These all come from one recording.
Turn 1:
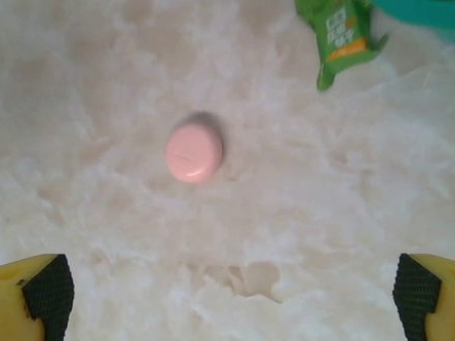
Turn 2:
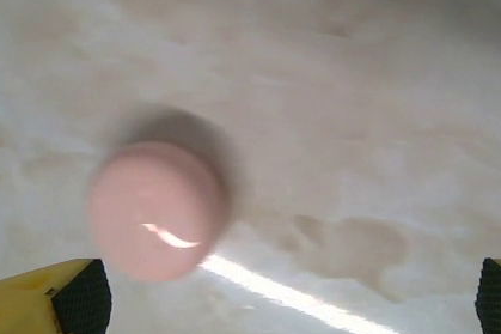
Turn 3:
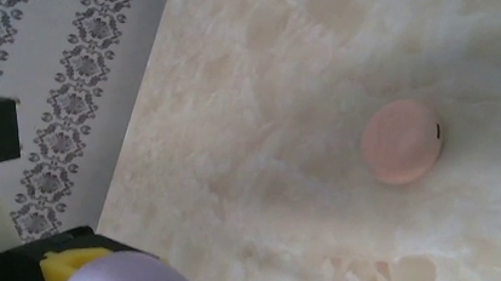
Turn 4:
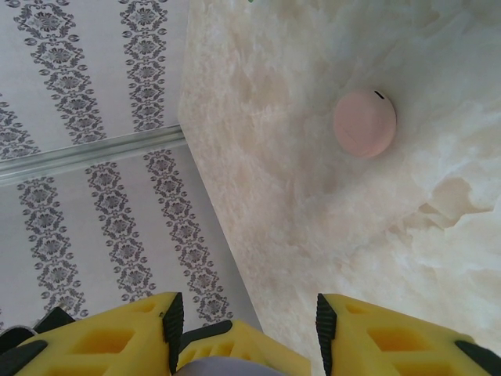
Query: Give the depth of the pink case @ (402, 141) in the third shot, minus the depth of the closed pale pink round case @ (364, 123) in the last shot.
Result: 5.3 centimetres.
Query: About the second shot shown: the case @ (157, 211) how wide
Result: ~4.9 centimetres.
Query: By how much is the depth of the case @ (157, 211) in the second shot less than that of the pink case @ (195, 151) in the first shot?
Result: 16.2 centimetres.
